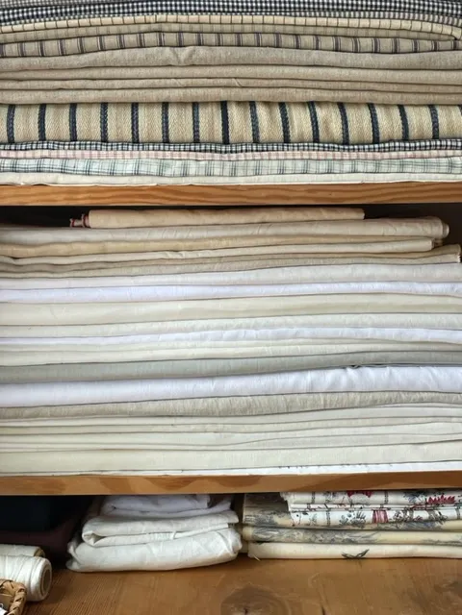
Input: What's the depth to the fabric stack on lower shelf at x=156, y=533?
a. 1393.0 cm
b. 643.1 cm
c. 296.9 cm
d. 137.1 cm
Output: d. 137.1 cm
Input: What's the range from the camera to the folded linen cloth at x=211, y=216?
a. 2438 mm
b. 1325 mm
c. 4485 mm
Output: b. 1325 mm
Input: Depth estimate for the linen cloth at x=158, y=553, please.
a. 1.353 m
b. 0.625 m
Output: a. 1.353 m
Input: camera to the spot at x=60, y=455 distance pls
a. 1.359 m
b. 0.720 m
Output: a. 1.359 m
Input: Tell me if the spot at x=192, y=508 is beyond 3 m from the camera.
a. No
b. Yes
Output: a. No
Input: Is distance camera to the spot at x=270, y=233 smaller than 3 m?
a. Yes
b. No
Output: a. Yes
